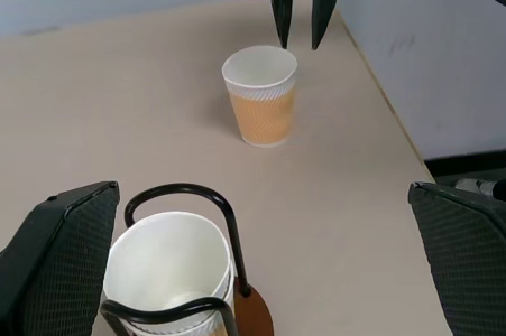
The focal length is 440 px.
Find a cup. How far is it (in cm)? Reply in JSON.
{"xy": [258, 73], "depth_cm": 42.0}
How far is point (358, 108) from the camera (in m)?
0.441
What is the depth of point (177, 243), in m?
0.265
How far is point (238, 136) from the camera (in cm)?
44.1
